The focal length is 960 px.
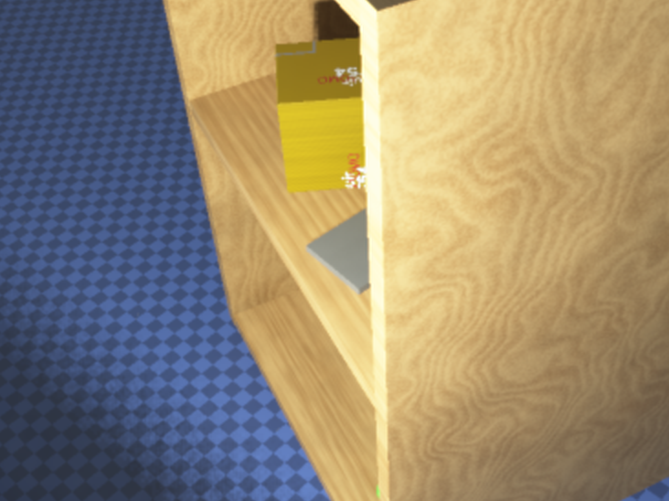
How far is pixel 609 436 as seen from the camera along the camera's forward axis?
25.64 inches

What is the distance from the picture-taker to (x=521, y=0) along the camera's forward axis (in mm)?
361

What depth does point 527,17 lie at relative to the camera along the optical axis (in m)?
0.37

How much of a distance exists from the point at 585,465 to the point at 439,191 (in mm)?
339

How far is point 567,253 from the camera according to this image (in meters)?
0.48

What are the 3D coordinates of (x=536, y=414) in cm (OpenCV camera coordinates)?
(12.4, 10.0, 58.2)

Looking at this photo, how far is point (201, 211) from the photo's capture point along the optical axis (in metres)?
1.00

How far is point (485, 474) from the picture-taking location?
0.60 metres

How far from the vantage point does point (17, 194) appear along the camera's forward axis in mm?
1037

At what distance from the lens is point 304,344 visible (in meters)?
0.85

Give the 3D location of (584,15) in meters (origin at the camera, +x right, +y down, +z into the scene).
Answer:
(0.098, -0.092, 0.380)

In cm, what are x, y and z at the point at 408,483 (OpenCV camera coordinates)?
(4.4, 13.9, 56.7)

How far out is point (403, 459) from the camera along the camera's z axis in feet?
1.79
